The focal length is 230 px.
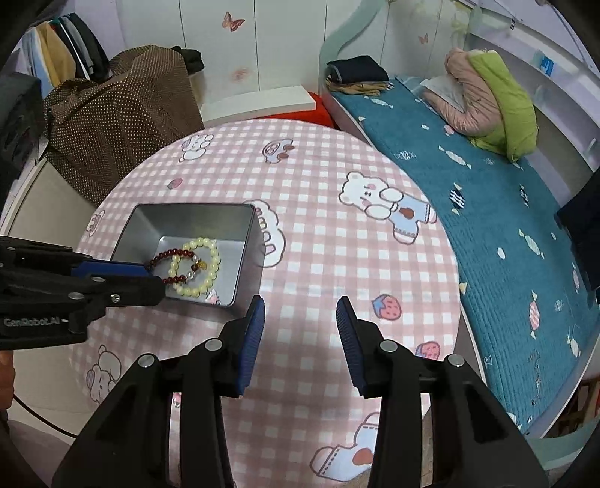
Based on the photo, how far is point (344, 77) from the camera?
3.169 feet

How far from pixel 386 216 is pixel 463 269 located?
0.45 metres

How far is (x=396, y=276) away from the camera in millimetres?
232

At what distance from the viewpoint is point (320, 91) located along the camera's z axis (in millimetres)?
1240

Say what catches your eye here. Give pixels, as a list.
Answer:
- teal blanket (506, 225)

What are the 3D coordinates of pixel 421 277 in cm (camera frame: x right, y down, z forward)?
(13.5, 3.7, 23.0)

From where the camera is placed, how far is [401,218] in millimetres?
271

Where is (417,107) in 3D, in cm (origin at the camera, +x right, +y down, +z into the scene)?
(66.5, -77.1, 102.2)

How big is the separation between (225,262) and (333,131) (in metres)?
0.28

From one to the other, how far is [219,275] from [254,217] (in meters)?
0.09

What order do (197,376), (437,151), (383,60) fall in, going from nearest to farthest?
(197,376) < (437,151) < (383,60)

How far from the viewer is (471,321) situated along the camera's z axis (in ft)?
1.53

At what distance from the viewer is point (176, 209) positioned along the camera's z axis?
21.0 centimetres

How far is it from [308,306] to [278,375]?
73 mm

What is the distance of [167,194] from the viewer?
1.000 feet

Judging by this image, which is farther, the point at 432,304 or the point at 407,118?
the point at 407,118

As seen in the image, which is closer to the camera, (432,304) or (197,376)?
(197,376)

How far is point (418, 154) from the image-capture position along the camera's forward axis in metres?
0.78
